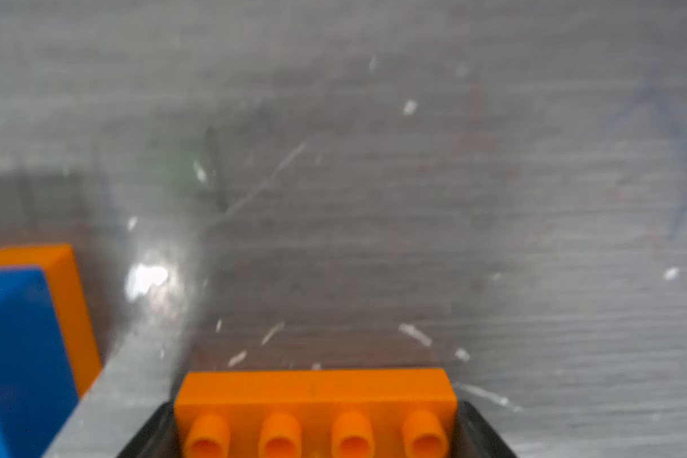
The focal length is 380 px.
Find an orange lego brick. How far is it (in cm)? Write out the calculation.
Location: (295, 442)
Endpoints: (182, 449), (449, 444)
Apparent size = √((449 - 182)² + (449 - 444)²) = 267 px
Actual size ≈ 5.7 cm
Depth = focal length × actual size / apparent size = 380 × 5.7 / 267 = 8.1 cm
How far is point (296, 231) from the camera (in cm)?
8.1
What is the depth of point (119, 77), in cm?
7.1
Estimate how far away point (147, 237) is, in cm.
8.0
